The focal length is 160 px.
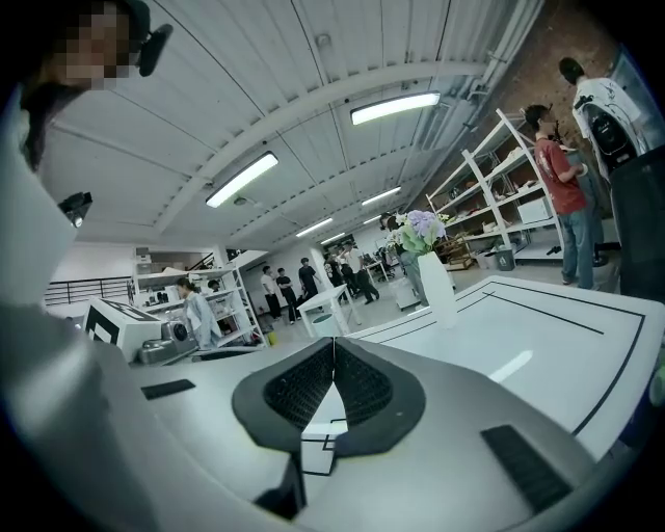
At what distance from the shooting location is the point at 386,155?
2.880 metres

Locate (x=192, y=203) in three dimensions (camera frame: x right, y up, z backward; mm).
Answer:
(-2294, 927, -1963)

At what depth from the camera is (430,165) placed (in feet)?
12.155

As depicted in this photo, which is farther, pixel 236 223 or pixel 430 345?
pixel 236 223

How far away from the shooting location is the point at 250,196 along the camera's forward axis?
265.1 cm

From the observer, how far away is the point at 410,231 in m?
0.355

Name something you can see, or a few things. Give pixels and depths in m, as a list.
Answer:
- vase [437,288]: 0.347 m

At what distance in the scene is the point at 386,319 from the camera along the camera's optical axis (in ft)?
7.530

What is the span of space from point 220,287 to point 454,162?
6026 millimetres

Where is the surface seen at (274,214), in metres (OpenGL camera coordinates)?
(-1.404, 1.081, -3.518)

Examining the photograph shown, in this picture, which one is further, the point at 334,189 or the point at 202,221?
the point at 334,189

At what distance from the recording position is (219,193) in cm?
170.3

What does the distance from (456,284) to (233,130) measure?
12.505 ft

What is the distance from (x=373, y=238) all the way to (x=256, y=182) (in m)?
3.411

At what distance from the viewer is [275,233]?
4516 mm

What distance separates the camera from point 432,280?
1.153ft

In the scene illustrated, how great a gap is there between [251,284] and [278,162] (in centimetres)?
411.8

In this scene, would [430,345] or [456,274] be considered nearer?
[430,345]
